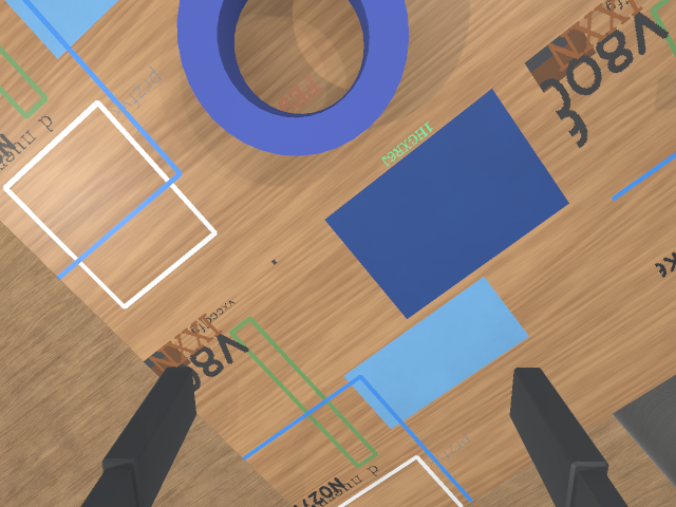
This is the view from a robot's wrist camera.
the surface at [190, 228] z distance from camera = 33.8 cm
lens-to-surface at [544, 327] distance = 36.2 cm
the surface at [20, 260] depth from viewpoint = 110.3 cm
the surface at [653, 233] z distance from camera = 34.3 cm
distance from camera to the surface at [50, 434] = 123.2 cm
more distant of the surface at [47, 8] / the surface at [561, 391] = the surface at [561, 391]
